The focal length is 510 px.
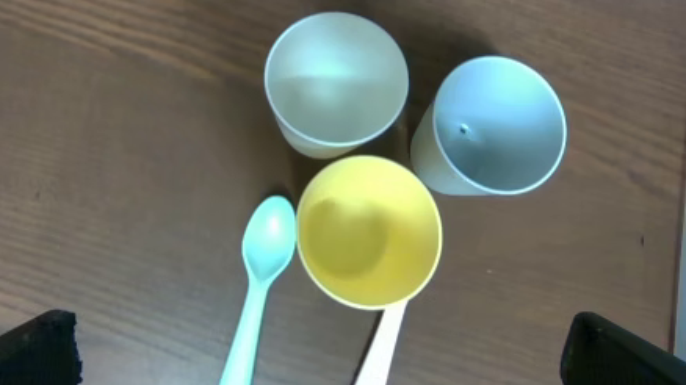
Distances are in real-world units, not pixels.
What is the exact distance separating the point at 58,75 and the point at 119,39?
1.87 inches

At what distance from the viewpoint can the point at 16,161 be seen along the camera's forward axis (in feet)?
1.038

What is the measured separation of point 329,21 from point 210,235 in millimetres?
155

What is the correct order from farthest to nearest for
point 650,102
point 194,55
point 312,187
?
point 650,102 → point 194,55 → point 312,187

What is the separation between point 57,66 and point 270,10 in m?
0.152

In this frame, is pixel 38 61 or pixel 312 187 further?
pixel 38 61

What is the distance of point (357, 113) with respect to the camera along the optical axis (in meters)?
0.335

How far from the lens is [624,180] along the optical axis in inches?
14.97

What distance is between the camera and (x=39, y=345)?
0.082 m

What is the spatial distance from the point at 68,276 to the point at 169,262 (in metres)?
0.063

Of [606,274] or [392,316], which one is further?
[606,274]

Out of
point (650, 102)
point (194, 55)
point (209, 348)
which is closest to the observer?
point (209, 348)

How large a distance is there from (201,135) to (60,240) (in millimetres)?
111

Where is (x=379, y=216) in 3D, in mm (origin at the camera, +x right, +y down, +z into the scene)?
(23, 15, 334)

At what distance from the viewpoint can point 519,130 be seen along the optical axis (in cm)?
32.0

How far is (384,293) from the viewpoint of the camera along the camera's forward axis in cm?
27.9

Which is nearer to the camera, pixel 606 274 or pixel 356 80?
pixel 356 80

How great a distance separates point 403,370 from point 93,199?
229 mm

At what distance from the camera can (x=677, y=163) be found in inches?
15.32

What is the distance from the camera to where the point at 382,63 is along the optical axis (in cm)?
29.4

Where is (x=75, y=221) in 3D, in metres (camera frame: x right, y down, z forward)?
(-0.172, 0.019, 0.317)

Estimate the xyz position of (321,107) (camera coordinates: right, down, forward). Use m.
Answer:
(-0.015, -0.059, 0.346)

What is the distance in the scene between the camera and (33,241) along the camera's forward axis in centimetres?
31.1
